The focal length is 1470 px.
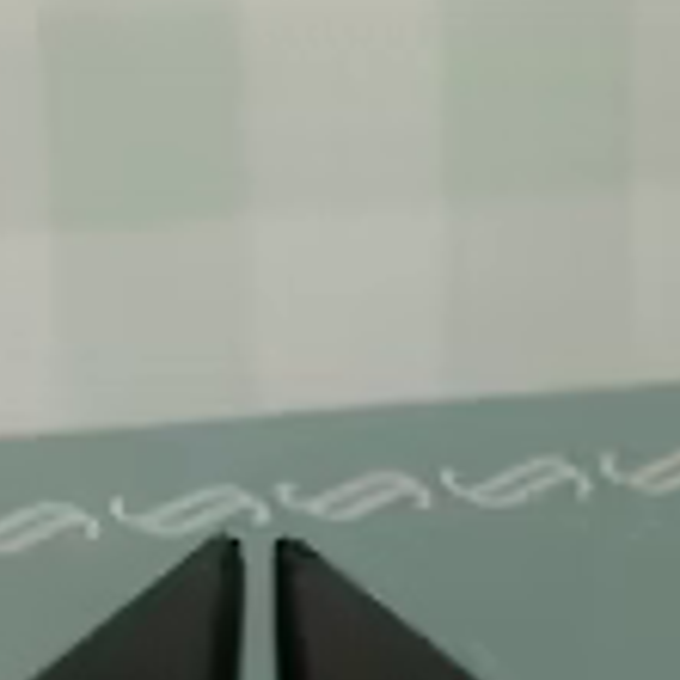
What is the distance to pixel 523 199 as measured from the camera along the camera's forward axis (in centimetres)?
30.8

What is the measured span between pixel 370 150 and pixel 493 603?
0.103 metres

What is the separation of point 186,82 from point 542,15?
0.073 meters

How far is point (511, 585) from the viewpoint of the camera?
0.323m

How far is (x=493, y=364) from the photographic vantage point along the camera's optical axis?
31.4 cm

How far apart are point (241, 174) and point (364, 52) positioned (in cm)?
3.5

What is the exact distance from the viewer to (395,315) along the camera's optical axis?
0.309m

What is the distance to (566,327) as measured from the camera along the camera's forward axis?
31.5 centimetres

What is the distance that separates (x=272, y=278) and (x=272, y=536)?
0.055m

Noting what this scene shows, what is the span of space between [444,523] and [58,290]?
0.096 metres

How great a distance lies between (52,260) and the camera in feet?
0.969

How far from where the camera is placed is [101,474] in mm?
305

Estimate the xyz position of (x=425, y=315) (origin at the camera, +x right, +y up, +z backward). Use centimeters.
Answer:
(1.8, 0.5, -31.0)

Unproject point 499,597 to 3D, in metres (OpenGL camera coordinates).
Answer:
(0.035, -0.056, -0.323)

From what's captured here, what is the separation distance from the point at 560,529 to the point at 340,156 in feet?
0.312

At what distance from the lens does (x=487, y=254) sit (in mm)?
309

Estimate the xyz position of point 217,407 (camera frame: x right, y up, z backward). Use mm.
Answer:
(-26, -14, -306)

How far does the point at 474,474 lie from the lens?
31.8 cm
